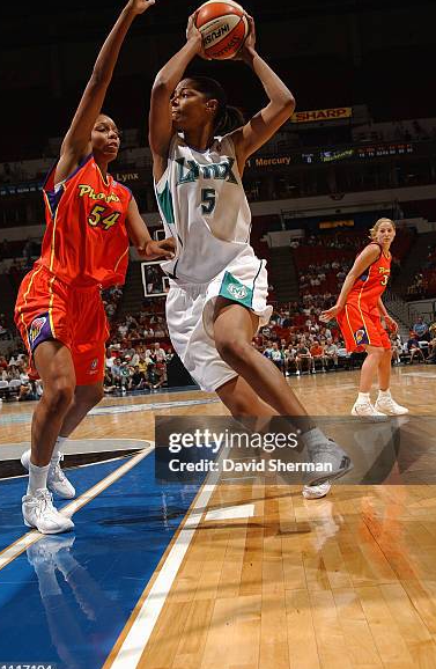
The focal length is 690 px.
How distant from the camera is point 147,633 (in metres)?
1.97

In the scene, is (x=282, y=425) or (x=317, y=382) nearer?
(x=282, y=425)

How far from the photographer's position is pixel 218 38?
3554 mm

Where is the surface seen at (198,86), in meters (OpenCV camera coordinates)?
(-0.10, -1.30, 3.62)

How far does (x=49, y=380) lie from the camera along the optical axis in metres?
3.48

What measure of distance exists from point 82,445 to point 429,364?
13973 mm

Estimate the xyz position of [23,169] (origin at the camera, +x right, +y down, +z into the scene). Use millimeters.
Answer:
(-9516, -8072, 33957)

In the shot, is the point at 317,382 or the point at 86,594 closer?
the point at 86,594

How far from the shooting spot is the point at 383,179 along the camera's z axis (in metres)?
34.1

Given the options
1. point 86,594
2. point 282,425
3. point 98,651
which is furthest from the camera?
point 282,425

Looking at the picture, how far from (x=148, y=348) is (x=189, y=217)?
18.3 metres

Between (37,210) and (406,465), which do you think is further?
(37,210)

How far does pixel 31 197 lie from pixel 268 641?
3298cm

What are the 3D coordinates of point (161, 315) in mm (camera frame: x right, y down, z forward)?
(-2213, -745, 27112)

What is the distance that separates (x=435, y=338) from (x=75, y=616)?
18607 millimetres

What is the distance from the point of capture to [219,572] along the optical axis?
259cm

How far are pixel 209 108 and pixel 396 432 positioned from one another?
11.9 feet

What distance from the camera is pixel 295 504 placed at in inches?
147

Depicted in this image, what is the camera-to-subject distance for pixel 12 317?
29.3m

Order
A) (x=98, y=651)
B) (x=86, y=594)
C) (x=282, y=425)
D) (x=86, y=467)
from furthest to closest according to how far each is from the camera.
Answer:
(x=86, y=467) → (x=282, y=425) → (x=86, y=594) → (x=98, y=651)

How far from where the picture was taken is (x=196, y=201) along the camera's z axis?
11.6 ft

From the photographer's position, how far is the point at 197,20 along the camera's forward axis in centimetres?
359

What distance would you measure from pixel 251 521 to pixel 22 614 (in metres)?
1.49
